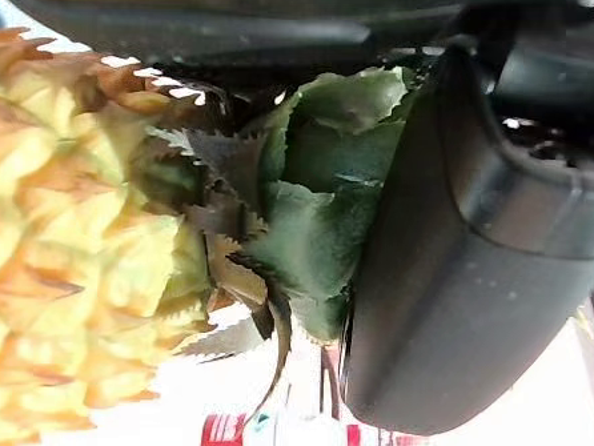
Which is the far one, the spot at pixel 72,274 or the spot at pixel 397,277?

the spot at pixel 72,274

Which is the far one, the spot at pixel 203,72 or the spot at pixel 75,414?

the spot at pixel 75,414

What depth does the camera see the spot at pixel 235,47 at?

5.9 cm

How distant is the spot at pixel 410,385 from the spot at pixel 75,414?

8.0 cm

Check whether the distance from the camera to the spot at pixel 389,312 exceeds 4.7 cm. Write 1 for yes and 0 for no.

1

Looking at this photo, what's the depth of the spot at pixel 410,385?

7.6 cm

